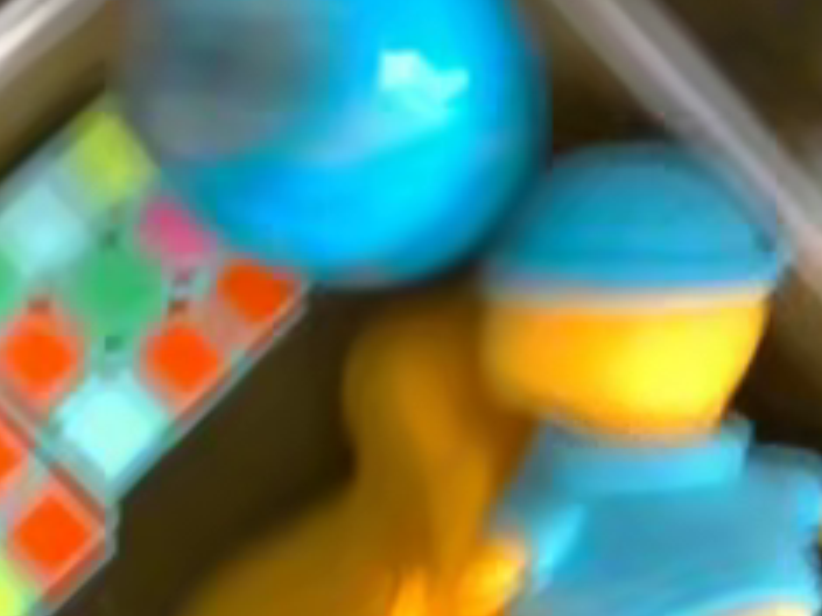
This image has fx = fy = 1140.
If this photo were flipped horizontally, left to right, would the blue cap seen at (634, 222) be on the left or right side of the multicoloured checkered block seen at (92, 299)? left
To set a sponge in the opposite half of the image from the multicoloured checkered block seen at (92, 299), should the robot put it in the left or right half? right
